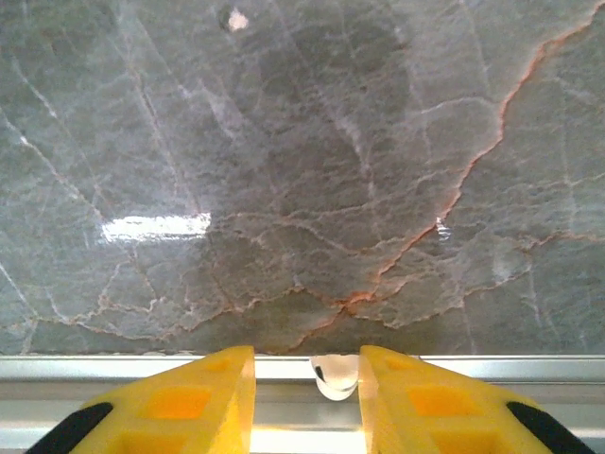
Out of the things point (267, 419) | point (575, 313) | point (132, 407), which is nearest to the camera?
point (132, 407)

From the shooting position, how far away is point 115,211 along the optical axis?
8.2cm

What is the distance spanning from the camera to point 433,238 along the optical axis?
80 mm

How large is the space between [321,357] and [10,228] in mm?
80

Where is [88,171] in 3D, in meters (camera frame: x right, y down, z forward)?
(-0.047, -0.011, 0.079)

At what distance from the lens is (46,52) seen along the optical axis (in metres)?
0.070

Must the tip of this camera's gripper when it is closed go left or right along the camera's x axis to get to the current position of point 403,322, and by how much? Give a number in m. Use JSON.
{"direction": "right", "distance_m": 0.023}

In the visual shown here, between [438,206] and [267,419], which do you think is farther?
[267,419]

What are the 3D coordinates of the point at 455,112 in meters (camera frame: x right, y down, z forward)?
(0.028, -0.021, 0.070)

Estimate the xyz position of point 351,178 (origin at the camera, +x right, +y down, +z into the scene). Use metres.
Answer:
(0.009, -0.009, 0.076)

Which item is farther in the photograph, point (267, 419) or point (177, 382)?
point (267, 419)

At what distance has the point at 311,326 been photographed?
90 millimetres

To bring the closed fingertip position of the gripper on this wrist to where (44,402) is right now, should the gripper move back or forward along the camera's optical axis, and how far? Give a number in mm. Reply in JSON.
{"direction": "forward", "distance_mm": 21}

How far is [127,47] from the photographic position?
69 mm

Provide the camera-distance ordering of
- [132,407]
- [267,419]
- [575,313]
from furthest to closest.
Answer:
1. [267,419]
2. [575,313]
3. [132,407]

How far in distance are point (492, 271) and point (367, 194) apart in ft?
0.110

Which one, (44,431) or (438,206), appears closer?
(438,206)

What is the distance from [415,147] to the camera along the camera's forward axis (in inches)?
2.87

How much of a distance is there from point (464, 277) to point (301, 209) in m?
0.040

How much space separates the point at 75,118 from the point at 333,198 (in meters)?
0.055

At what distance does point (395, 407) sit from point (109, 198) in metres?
0.071

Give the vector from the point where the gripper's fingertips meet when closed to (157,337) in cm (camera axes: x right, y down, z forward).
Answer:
(-3.8, -0.6, 0.0)

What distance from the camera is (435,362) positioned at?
0.093 meters

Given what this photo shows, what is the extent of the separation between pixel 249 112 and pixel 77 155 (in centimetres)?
3.8

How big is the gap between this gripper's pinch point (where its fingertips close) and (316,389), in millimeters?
20

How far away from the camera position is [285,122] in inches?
2.86

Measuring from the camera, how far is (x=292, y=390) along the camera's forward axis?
108 millimetres
